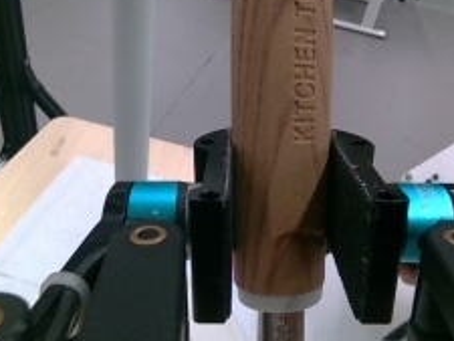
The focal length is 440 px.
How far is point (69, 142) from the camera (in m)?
0.63
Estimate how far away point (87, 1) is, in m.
2.51
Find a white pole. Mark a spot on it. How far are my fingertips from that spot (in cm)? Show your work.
Where the fingertips would meet: pixel (275, 176), depth ≈ 11.4 cm
White pole: pixel (130, 21), depth ≈ 19.5 cm
Ahead = object depth − fingertip depth = 19.5 − 11.4 = 8.1 cm
Right of the fingertips ≈ -5.8 cm
Down from the fingertips ≈ -6.4 cm
Distance = √(ahead² + right² + down²) = √(8.1² + (-5.8)² + (-6.4)²) = 11.8 cm
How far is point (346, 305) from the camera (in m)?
0.47
